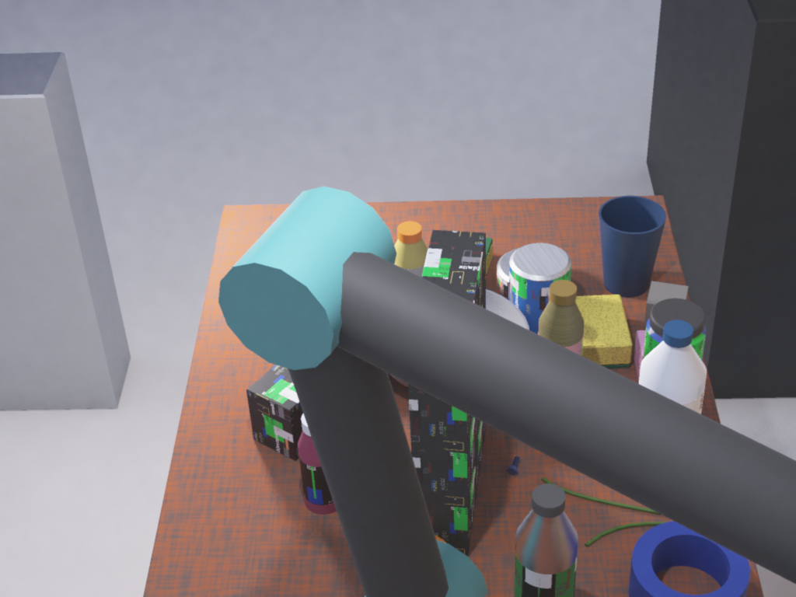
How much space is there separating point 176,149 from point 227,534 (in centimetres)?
210.7

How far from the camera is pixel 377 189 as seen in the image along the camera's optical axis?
3.22 m

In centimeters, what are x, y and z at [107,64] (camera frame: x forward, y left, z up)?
(376.5, 82.2, 66.4)

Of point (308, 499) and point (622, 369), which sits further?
point (622, 369)

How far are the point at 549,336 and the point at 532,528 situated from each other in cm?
32.8

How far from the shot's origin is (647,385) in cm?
139.8

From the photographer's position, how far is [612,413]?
886mm

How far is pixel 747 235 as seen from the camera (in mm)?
2349

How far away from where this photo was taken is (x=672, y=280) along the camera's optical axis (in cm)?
173.3

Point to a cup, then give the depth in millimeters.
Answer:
(630, 249), 1649 millimeters

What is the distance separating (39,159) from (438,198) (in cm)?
114.7

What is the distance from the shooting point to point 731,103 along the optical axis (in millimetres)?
2282

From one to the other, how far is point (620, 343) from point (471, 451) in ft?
1.06

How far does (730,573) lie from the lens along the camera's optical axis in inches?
50.93

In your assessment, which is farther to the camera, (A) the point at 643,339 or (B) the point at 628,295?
(B) the point at 628,295

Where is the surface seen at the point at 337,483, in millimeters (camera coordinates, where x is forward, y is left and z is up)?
(1065, 48, -148)

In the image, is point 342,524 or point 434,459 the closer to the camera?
point 342,524

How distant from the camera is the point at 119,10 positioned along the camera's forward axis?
4.03m
